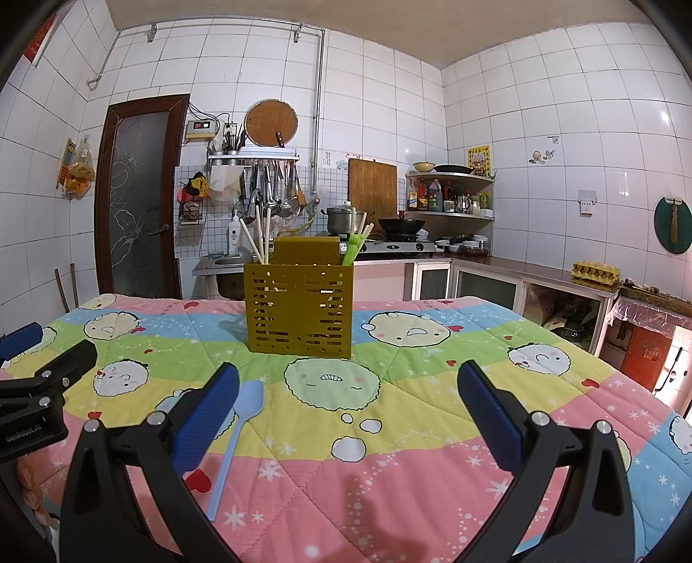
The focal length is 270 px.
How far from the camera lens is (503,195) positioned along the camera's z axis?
1793 millimetres

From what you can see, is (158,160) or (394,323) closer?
(394,323)

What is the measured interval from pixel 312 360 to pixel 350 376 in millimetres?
61

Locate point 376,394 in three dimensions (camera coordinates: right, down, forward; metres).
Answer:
(0.033, 0.122, 0.276)

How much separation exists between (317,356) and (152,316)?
38.2 centimetres

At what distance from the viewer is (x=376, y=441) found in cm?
20.4

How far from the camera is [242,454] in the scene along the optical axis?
17.7 centimetres

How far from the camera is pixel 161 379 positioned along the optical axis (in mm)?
262

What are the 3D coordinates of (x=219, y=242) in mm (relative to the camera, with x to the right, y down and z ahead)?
(-824, -271, 1567)

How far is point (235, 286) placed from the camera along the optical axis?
1.215 m

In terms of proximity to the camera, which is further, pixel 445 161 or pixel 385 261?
pixel 445 161

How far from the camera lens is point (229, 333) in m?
0.415

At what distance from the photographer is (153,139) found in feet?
3.992

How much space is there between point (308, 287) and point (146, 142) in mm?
1794

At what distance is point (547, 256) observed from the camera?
1.514 m

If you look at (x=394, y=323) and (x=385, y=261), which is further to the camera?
(x=385, y=261)

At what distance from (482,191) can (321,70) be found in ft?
5.331
